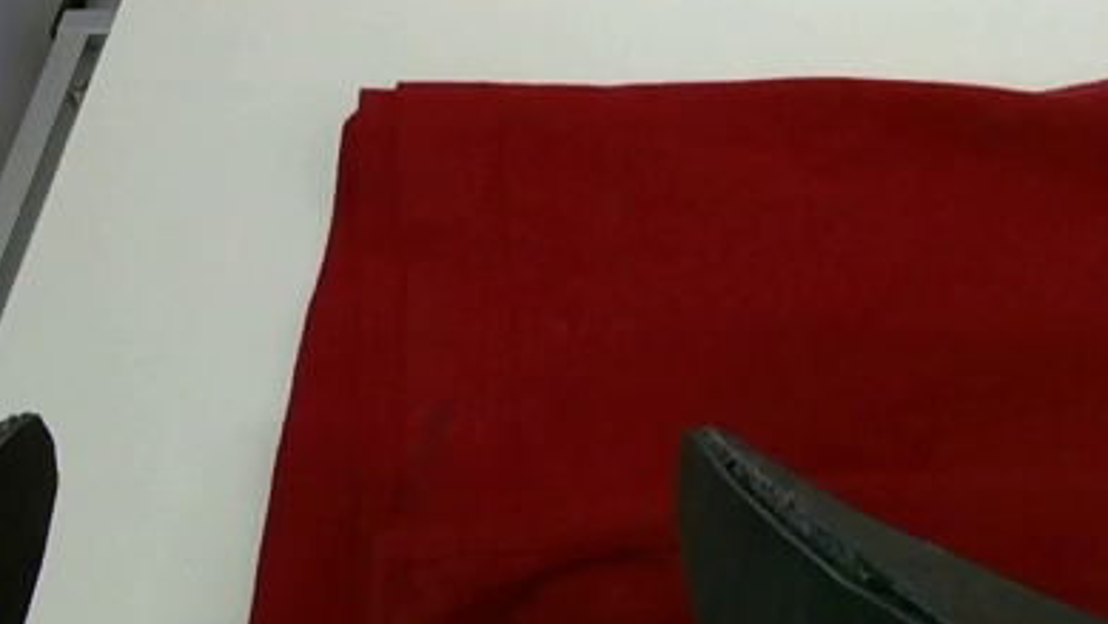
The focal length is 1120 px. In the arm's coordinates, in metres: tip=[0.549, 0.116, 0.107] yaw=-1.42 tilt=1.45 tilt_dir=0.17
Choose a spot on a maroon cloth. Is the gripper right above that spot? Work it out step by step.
Maroon cloth: pixel (1018, 320)
Going straight down, the gripper lands at: (436, 613)
Error right in the image ≈ 0.122 m
Error up in the image ≈ 0.060 m
Image right, in the arm's axes = (cos(yaw), sin(yaw)) = (cos(-1.42), sin(-1.42)) = (0.150, -0.989)
Image up, in the arm's axes = (-sin(yaw), cos(yaw)) = (0.989, 0.150)
Move = error right × image right + error up × image up = 0.122 × (0.150, -0.989) + 0.060 × (0.989, 0.150) = (0.078, -0.112) m
New position = tip + move = (0.549, 0.116) + (0.078, -0.112) = (0.627, 0.004) m
Distance to move = √(0.078² + (-0.112)²) = 0.136 m
Lined up (within 0.02 m)? 0.136 ≥ 0.02, so no
